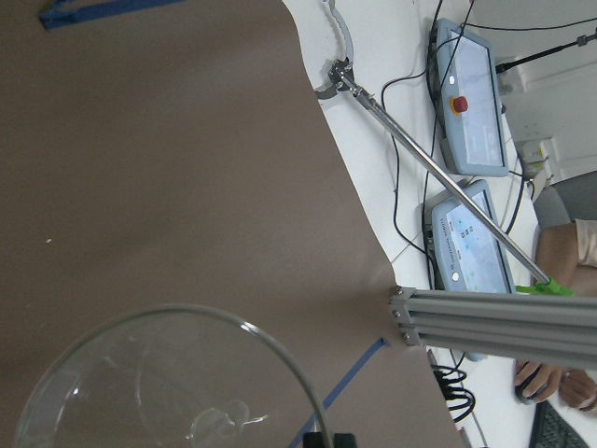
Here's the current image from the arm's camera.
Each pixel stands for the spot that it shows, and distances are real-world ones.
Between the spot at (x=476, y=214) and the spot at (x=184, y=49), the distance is 58.9 centimetres.
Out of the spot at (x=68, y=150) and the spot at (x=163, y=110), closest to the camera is the spot at (x=68, y=150).
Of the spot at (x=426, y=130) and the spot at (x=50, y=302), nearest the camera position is the spot at (x=50, y=302).
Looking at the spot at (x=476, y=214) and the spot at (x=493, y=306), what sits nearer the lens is the spot at (x=493, y=306).
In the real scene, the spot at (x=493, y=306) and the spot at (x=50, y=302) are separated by 37.1 centimetres, point to point.
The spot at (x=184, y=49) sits 35.9 centimetres from the camera.
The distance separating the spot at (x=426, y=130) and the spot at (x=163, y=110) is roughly 55.6 centimetres.
